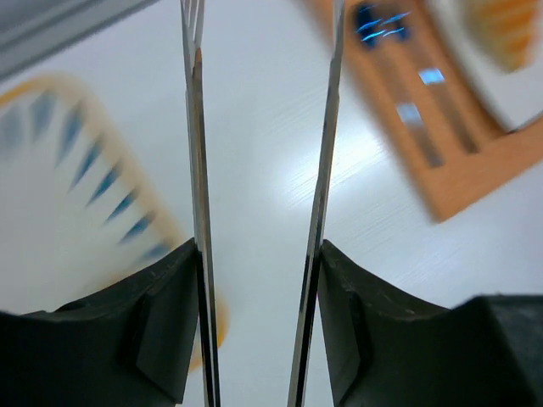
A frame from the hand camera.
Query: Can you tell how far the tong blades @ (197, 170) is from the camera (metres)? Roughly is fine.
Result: It's roughly 0.37 metres from the lens.
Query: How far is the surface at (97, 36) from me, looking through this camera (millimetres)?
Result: Maybe 362 millimetres.
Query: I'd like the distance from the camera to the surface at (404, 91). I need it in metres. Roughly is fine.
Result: Somewhere near 0.39 metres.
